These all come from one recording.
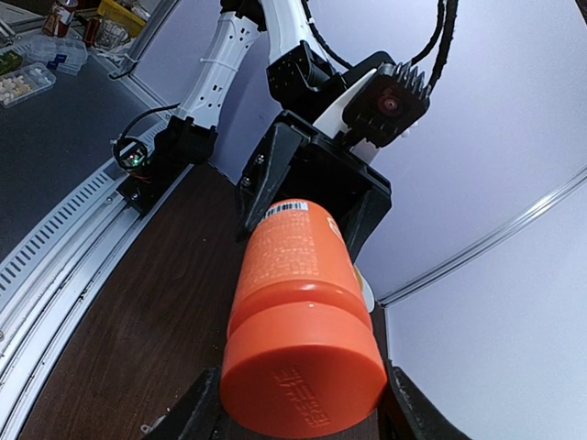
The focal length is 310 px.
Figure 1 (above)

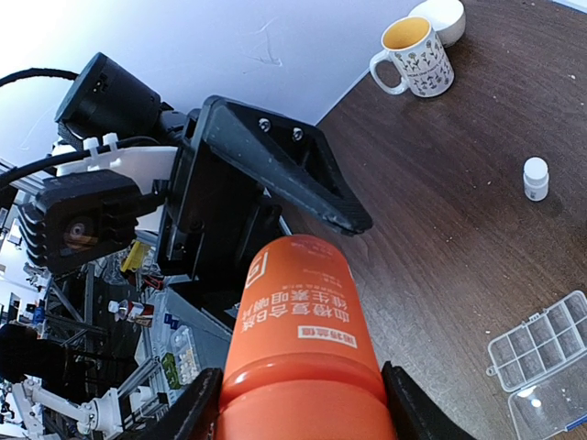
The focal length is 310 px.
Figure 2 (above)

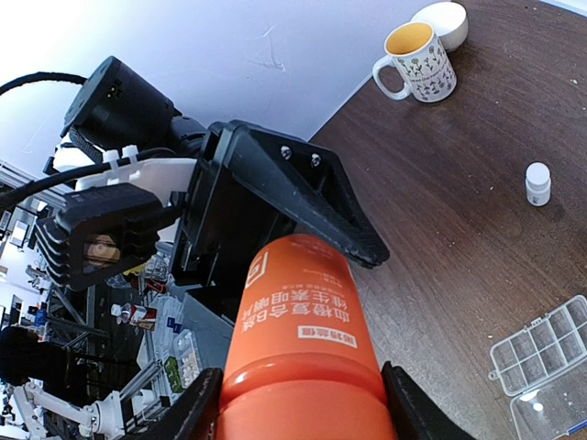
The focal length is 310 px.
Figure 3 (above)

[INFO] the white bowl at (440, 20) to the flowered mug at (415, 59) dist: 189 mm
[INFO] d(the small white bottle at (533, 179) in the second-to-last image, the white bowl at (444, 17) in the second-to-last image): 378 mm
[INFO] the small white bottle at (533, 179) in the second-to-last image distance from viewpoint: 277 mm
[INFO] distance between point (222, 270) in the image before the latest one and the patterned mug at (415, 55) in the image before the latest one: 407 mm
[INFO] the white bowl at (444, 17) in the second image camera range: 454 mm
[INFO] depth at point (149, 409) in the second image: 622 mm
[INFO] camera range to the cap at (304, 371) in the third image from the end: 75 mm
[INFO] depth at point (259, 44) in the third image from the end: 565 mm
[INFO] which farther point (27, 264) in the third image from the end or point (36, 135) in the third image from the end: Point (36, 135) in the third image from the end
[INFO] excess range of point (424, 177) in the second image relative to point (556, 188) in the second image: 137 mm
